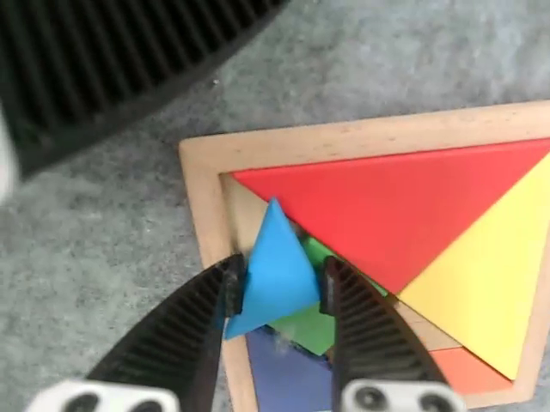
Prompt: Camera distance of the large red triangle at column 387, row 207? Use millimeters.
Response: About 122 mm from the camera.

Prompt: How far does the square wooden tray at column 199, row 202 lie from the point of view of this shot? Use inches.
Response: Roughly 4.6 in from the viewpoint.

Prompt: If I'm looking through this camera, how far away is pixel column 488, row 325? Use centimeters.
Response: 14.6 cm from the camera.

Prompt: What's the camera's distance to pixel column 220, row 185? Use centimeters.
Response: Looks like 11.7 cm.

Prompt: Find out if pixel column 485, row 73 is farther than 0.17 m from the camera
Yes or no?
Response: No

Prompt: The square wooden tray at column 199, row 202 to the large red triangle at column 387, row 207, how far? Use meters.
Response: Somewhere around 0.058 m.

